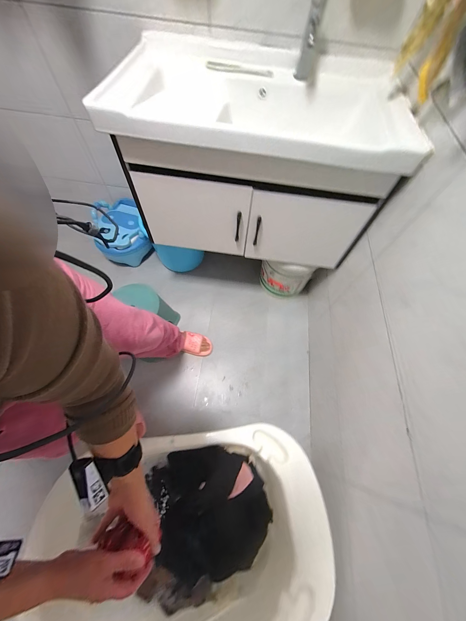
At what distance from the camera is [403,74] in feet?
1.975

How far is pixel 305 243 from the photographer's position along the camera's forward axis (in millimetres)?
801

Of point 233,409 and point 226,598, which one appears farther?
point 233,409

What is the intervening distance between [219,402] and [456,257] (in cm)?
93.6

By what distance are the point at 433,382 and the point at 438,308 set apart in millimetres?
149

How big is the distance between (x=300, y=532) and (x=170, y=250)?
1.336m

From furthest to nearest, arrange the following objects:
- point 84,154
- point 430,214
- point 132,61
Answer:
point 84,154 > point 132,61 > point 430,214

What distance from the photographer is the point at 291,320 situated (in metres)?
1.103

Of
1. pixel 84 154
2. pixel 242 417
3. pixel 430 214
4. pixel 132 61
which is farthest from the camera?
pixel 84 154

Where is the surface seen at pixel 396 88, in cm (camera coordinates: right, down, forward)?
(46.2, -62.8, 63.6)

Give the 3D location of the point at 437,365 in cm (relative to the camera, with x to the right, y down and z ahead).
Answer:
(38.8, 10.4, 42.6)

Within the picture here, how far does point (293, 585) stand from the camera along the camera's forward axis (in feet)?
2.028

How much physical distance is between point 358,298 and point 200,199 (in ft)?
2.043

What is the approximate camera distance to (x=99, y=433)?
323 mm

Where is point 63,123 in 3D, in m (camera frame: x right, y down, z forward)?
(-0.806, -0.890, 1.071)

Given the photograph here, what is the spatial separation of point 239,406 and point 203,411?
0.162 m

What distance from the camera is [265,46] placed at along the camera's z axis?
0.710 meters

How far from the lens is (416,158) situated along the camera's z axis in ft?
1.698

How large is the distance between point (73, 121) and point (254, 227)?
41.76 inches

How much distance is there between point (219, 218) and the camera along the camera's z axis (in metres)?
0.775

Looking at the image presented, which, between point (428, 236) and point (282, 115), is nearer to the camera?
point (428, 236)

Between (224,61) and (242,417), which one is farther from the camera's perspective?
(242,417)

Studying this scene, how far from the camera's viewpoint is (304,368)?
1.037 m
